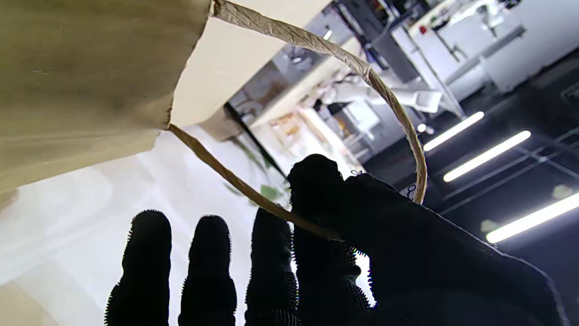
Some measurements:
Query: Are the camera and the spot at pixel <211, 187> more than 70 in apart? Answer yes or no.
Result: no
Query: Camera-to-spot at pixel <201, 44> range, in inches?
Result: roughly 19.4 in
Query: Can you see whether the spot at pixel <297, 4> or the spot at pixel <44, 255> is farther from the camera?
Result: the spot at pixel <297, 4>
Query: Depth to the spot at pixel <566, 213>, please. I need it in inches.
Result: roughly 103.2 in
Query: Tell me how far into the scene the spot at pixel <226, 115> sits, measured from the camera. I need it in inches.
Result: roughly 41.1 in
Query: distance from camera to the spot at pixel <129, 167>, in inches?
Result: roughly 24.5 in
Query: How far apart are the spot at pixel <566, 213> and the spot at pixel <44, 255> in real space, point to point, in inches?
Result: roughly 138.9 in
